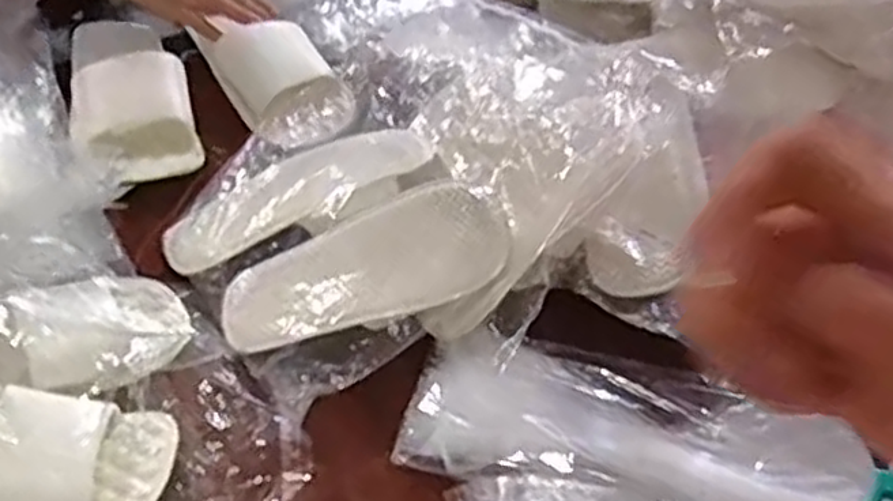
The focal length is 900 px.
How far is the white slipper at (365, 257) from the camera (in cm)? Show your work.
Edge pixels: (220, 321), (508, 224)
True size across the line of sight ≈ 23.5 cm
Size in the image = √((508 - 220)² + (321 - 224)²) = 304 px
Depth = focal length × true size / size in the image = 900 × 23.5 / 304 = 69.6 cm
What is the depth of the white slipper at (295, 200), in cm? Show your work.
Edge pixels: (164, 253), (415, 132)
True size across the line of sight ≈ 22.9 cm
Size in the image = √((415 - 164)² + (253 - 132)²) = 279 px
Depth = focal length × true size / size in the image = 900 × 22.9 / 279 = 73.9 cm
